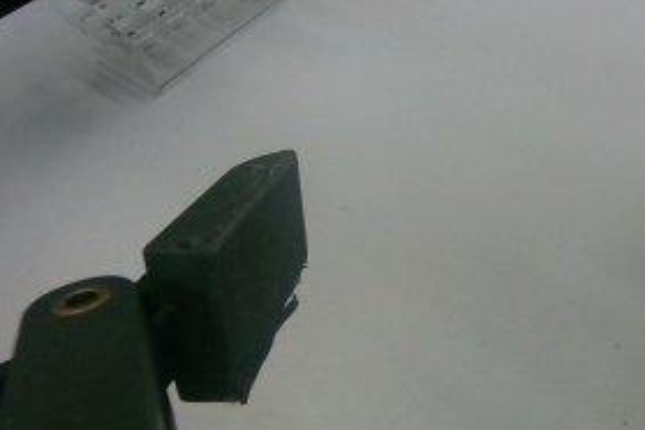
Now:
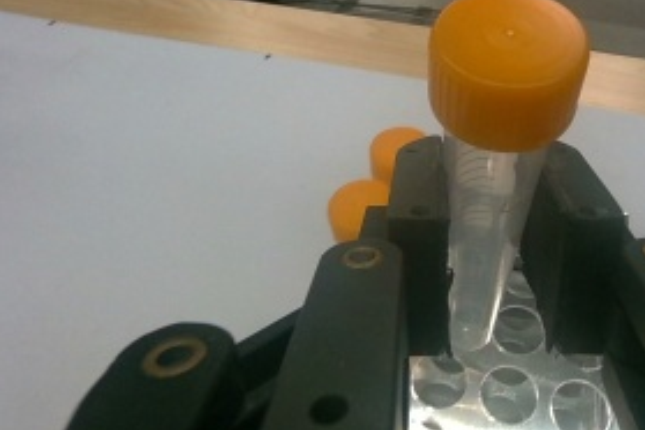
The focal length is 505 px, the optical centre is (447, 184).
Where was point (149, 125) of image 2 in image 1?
[505, 1]
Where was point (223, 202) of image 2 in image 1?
[591, 82]
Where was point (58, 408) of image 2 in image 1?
[454, 237]
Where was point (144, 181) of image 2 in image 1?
[508, 51]
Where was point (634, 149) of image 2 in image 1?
out of view
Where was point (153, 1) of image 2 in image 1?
out of view
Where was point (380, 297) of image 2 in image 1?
on the gripper
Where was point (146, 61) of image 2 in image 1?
out of view
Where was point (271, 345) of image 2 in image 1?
on the gripper
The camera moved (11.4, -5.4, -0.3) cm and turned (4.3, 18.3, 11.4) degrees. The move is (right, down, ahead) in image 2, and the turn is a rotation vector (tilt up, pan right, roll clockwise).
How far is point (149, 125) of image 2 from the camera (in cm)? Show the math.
In image 1: (505, 1)
Lens distortion: small
Corrected for the turn = (505, 1) rotated by (-4.3, -18.3, -11.4) degrees = (309, 47)
Shift in x = 309 - 149 = 160 px
Pixels from centre = 309 - 447 = -138 px
Depth = (focal length · move right - pixels from centre · move ahead) / shift = (505 · 11.4 - (-138) · (-0.3)) / 160 = (5757 - 41.4) / 160 = 5715.6 / 160 = 35.7 cm
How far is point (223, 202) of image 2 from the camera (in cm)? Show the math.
In image 1: (591, 82)
Lens distortion: small
Corrected for the turn = (591, 82) rotated by (-4.3, -18.3, -11.4) degrees = (408, 114)
Shift in x = 408 - 223 = 185 px
Pixels from centre = 408 - 447 = -39 px
Depth = (focal length · move right - pixels from centre · move ahead) / shift = (505 · 11.4 - (-39) · (-0.3)) / 185 = (5757 - 11.7) / 185 = 5745.3 / 185 = 31.1 cm
